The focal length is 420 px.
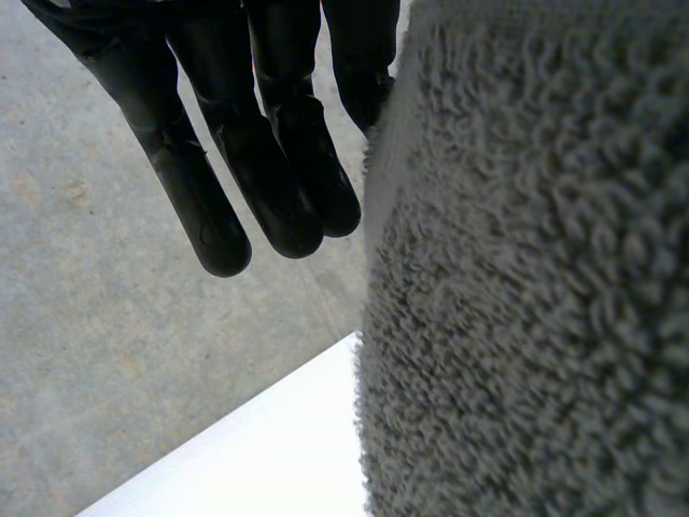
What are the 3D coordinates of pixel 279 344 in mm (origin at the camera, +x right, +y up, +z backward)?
(-113, -141, -724)

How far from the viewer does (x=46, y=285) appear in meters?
0.594

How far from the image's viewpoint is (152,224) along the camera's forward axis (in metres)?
0.647

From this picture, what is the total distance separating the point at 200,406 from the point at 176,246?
26.0 centimetres

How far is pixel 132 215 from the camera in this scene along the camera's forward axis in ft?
2.086

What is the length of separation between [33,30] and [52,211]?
25.0 centimetres

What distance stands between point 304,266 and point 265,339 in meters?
0.141

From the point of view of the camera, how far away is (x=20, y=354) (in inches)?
22.92

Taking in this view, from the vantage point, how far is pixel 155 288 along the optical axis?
2.128 feet

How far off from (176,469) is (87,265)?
12.59 inches

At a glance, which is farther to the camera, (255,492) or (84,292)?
(84,292)

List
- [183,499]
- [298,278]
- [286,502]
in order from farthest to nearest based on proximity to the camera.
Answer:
[298,278] > [183,499] > [286,502]

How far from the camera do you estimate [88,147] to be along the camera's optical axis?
2.007 feet

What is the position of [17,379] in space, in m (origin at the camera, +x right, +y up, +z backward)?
(-0.454, -0.163, -0.580)

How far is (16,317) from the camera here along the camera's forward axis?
22.86 inches

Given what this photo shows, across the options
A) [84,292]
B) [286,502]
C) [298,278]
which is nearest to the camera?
[286,502]

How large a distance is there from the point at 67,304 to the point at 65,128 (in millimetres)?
252

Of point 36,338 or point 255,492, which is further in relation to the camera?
point 36,338

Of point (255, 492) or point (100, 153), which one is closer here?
point (255, 492)

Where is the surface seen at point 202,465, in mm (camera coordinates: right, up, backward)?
(-191, -273, -562)

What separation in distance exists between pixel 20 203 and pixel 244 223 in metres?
0.309

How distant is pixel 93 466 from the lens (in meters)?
0.616

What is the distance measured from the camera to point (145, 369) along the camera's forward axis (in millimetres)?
644
